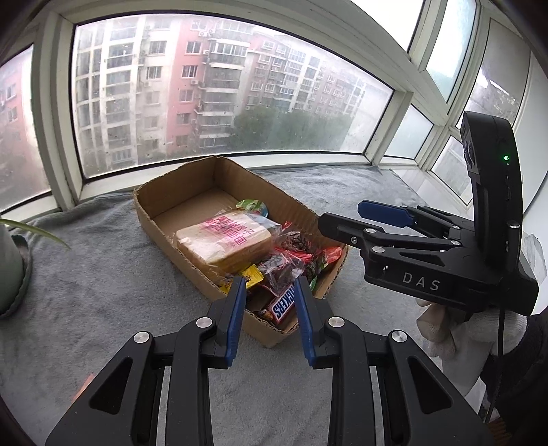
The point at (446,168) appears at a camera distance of 0.979 m.
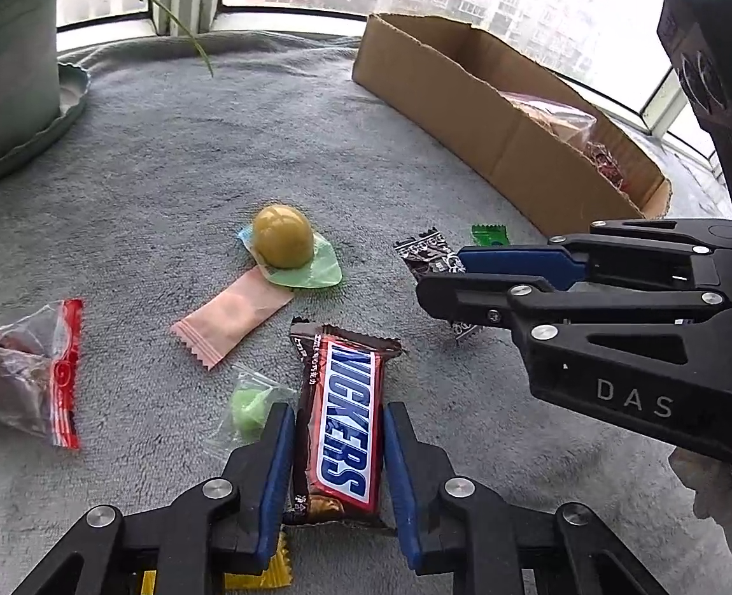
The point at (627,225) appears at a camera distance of 0.136 m.
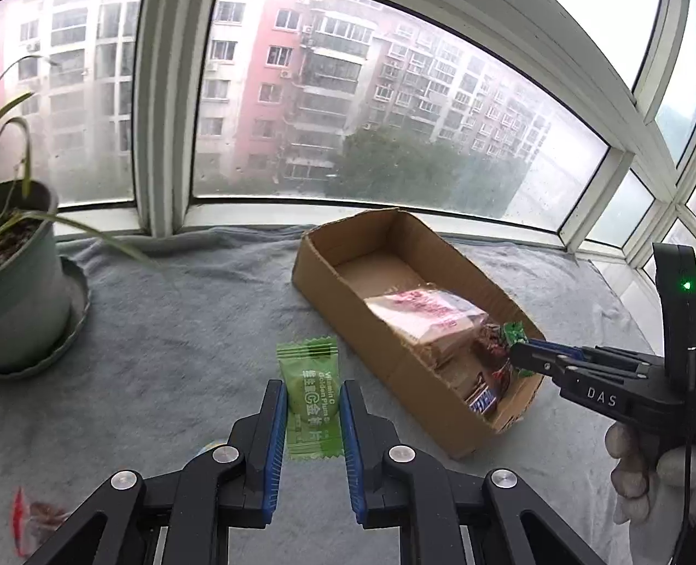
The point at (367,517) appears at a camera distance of 0.061 m.
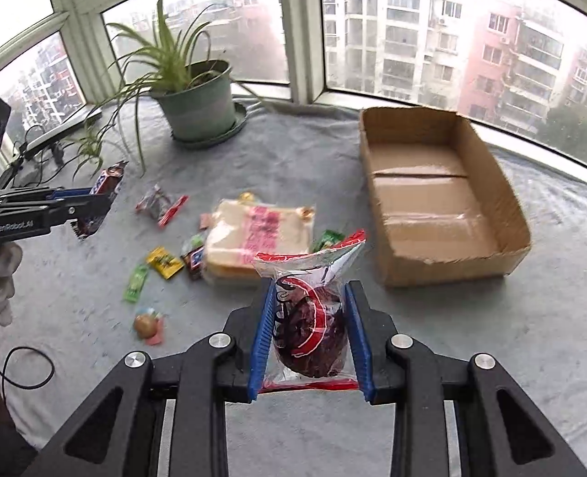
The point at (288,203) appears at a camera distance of 0.361 m.
